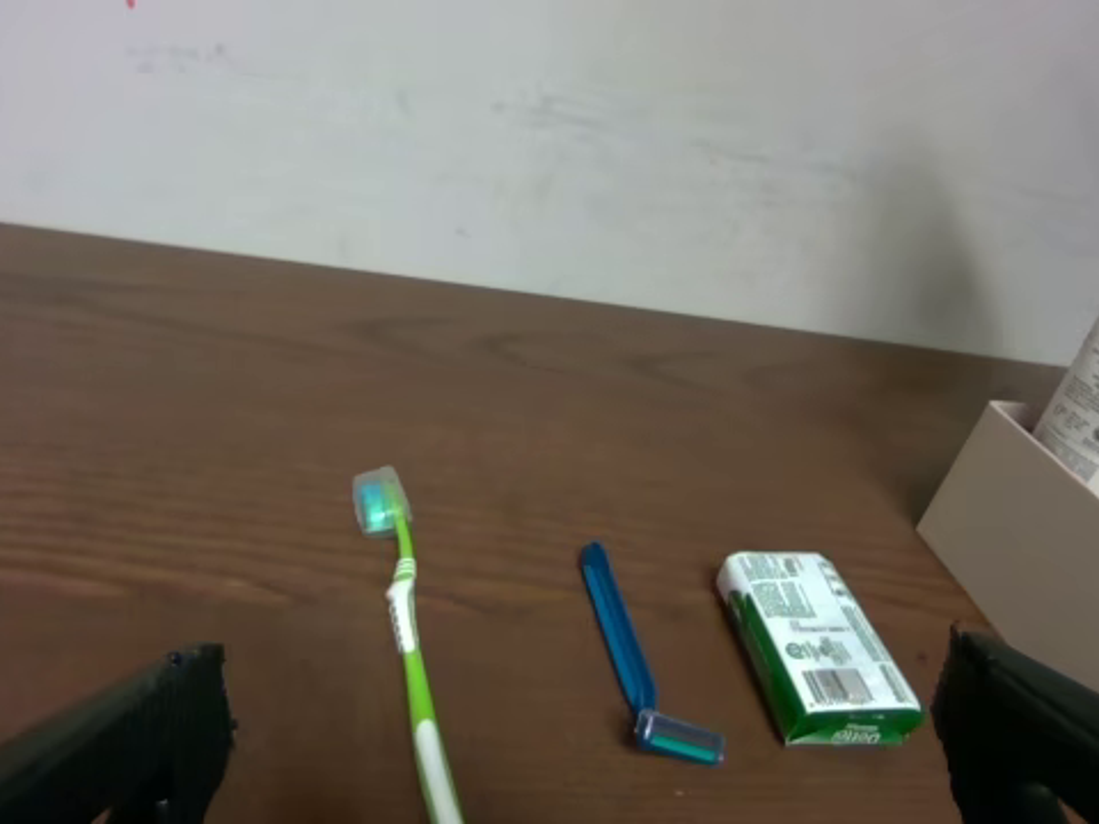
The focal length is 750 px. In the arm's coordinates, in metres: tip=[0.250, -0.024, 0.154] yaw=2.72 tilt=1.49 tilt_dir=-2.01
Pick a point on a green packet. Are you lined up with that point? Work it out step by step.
Green packet: at (829, 678)
Spot straight below the gripper: below the image
Error right in the image ≈ 0.136 m
Error up in the image ≈ 0.133 m
Image right, in the arm's axes = (cos(yaw), sin(yaw)) = (cos(2.72), sin(2.72)) = (-0.912, 0.409)
Image up, in the arm's axes = (-sin(yaw), cos(yaw)) = (-0.409, -0.912)
Move = error right * image right + error up * image up = 0.136 * (-0.912, 0.409) + 0.133 * (-0.409, -0.912) = (-0.178, -0.066) m
New position = tip + move = (0.250, -0.024) + (-0.178, -0.066) = (0.072, -0.090) m
Length of the move = sqrt((-0.178)^2 + (-0.066)^2) = 0.190 m
Lined up (within 0.02 m)? 0.190 >= 0.02, so no
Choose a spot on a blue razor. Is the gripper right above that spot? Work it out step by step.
Blue razor: at (667, 735)
Spot straight below the gripper: below the image
Error right in the image ≈ 0.072 m
Error up in the image ≈ 0.110 m
Image right, in the arm's axes = (cos(yaw), sin(yaw)) = (cos(2.72), sin(2.72)) = (-0.912, 0.409)
Image up, in the arm's axes = (-sin(yaw), cos(yaw)) = (-0.409, -0.912)
Move = error right * image right + error up * image up = 0.072 * (-0.912, 0.409) + 0.110 * (-0.409, -0.912) = (-0.111, -0.071) m
New position = tip + move = (0.250, -0.024) + (-0.111, -0.071) = (0.139, -0.095) m
Length of the move = sqrt((-0.111)^2 + (-0.071)^2) = 0.132 m
Lined up (within 0.02 m)? 0.132 >= 0.02, so no
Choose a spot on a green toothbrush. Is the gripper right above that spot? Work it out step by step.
Green toothbrush: at (383, 511)
Spot straight below the gripper: below the image
Error right in the image ≈ -0.053 m
Error up in the image ≈ 0.207 m
Image right, in the arm's axes = (cos(yaw), sin(yaw)) = (cos(2.72), sin(2.72)) = (-0.912, 0.409)
Image up, in the arm's axes = (-sin(yaw), cos(yaw)) = (-0.409, -0.912)
Move = error right * image right + error up * image up = -0.053 * (-0.912, 0.409) + 0.207 * (-0.409, -0.912) = (-0.036, -0.210) m
New position = tip + move = (0.250, -0.024) + (-0.036, -0.210) = (0.214, -0.234) m
Length of the move = sqrt((-0.036)^2 + (-0.210)^2) = 0.213 m
Lined up (within 0.02 m)? 0.213 >= 0.02, so no
